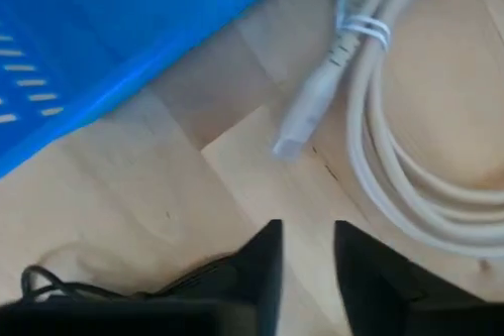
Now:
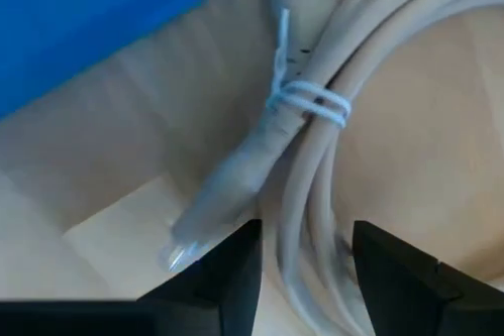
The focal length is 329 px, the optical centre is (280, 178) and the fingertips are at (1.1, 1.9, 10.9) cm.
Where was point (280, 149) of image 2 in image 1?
[344, 64]
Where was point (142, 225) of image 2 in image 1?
[251, 143]
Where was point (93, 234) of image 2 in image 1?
[219, 151]
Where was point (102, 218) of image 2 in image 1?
[226, 138]
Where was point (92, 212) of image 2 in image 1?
[219, 133]
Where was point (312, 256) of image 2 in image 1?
[373, 152]
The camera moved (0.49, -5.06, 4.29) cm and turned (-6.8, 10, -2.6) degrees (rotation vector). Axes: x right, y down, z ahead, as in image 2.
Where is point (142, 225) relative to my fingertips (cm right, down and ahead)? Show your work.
In image 1: (251, 143)
Lens distortion: small
Without the rotation = (251, 143) rotated by (6.8, -10, 2.6) degrees = (193, 98)
Disparity in y = 98 − 225 = -127 px
Pixels from centre = 98 − 178 = -80 px
Depth = (focal length × move down − pixels from centre × move ahead) ÷ disparity = (329 × (-5.06) − (-80) × 4.29) ÷ (-127) = (-1664.74 − (-343.2)) ÷ (-127) = -1321.54 ÷ (-127) = 10.4 cm
Right of the camera = (x − centre x) × depth ÷ focal length = (142 − 280) × 10.4 ÷ 329 = -4.4 cm
Down from the camera = (y − centre y) × depth ÷ focal length = (225 − 178) × 10.4 ÷ 329 = 1.5 cm
Offset = (right, down, depth) − fingertips = (-4.4, 1.5, 10.4) − (1.1, 1.9, 10.9) = (-5.5, -0.4, -0.5) cm
Between the fingers? no
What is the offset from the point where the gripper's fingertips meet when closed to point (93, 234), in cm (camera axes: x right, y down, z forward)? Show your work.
In image 1: (219, 151)
Lens distortion: small
Without the rotation = (219, 151) rotated by (6.8, -10, 2.6) degrees = (158, 104)
Disparity in y = 104 − 234 = -130 px
Pixels from centre = 104 − 178 = -74 px
Depth = (focal length × move down − pixels from centre × move ahead) ÷ disparity = (329 × (-5.06) − (-74) × 4.29) ÷ (-130) = (-1664.74 − (-317.46)) ÷ (-130) = -1347.28 ÷ (-130) = 10.4 cm
Right of the camera = (x − centre x) × depth ÷ focal length = (93 − 280) × 10.4 ÷ 329 = -5.9 cm
Down from the camera = (y − centre y) × depth ÷ focal length = (234 − 178) × 10.4 ÷ 329 = 1.8 cm
Offset = (right, down, depth) − fingertips = (-5.9, 1.8, 10.4) − (1.1, 1.9, 10.9) = (-7.0, -0.1, -0.5) cm
Between the fingers? no
